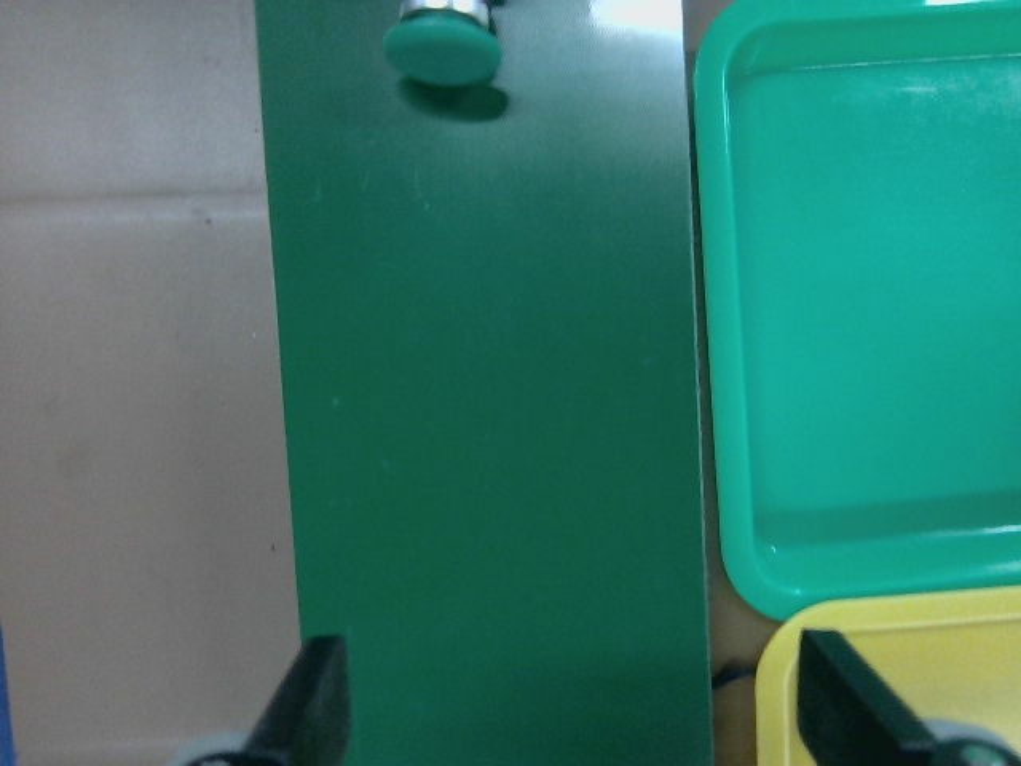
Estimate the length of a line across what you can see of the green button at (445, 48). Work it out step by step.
Actual size ≈ 3.8 cm
Edges: (385, 48), (500, 48)
Size in pixels = 500 − 385 = 115 px
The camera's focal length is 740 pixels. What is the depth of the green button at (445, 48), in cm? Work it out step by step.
Depth = focal length × actual size / size in pixels = 740 × 3.8 / 115 = 24.5 cm
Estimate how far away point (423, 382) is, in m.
0.260
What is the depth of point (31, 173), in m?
0.319
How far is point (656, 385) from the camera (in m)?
0.264
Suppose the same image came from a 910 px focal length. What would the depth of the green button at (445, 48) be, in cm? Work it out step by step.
Depth = focal length × actual size / size in pixels = 910 × 3.8 / 115 = 30.1 cm
